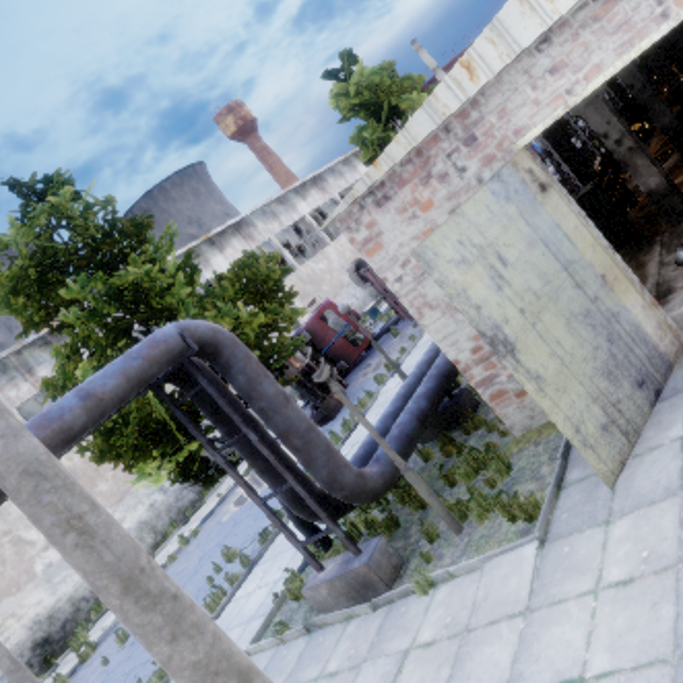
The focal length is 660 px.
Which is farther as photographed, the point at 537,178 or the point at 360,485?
the point at 360,485

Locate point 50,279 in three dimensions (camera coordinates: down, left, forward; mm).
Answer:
(-1301, 5297, 13297)

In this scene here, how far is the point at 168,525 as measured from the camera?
30.2 meters

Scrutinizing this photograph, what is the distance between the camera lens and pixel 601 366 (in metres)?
8.54

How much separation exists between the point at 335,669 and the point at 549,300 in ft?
20.1

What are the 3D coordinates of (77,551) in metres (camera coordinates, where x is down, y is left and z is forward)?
(1.48, 1.88, 5.59)

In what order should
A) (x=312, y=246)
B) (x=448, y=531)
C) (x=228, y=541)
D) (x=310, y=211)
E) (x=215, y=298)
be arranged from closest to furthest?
1. (x=448, y=531)
2. (x=215, y=298)
3. (x=228, y=541)
4. (x=310, y=211)
5. (x=312, y=246)

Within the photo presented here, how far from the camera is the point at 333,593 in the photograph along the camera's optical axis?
11703 millimetres

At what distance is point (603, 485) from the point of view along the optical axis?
8.56 metres

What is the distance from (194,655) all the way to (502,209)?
5.90m

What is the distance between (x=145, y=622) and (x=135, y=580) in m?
0.31

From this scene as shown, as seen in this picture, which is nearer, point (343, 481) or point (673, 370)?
point (673, 370)

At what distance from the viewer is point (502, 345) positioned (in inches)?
313

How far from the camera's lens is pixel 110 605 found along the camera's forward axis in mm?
5674

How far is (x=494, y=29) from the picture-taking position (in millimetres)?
8119

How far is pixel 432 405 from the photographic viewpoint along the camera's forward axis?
44.5 ft

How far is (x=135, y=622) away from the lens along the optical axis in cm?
566

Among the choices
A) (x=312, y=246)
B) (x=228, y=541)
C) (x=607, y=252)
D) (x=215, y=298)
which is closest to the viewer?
(x=607, y=252)

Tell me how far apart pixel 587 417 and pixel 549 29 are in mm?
5122

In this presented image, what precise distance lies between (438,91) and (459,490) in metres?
6.84

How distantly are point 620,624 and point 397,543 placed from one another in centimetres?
587

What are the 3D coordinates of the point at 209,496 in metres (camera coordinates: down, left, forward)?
(6.36, 5.38, 31.47)
